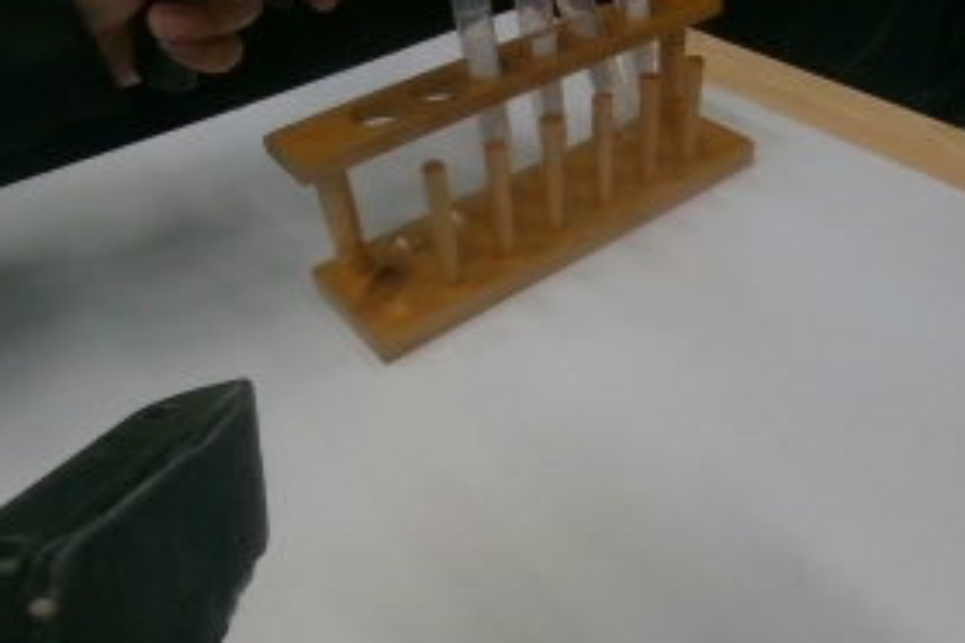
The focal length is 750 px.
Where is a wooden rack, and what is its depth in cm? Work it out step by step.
Position in the image: (409, 281)
Endpoints: (338, 243), (701, 98)
Span in the image = sqrt((701 - 338)^2 + (243 - 98)^2) = 391 px
Actual span ≈ 19.3 cm
Distance from the camera = focal length * actual span / span in the image = 750 * 19.3 / 391 = 37.0 cm
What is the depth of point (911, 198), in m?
0.393
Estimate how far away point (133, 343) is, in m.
0.348
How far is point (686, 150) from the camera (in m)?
0.396
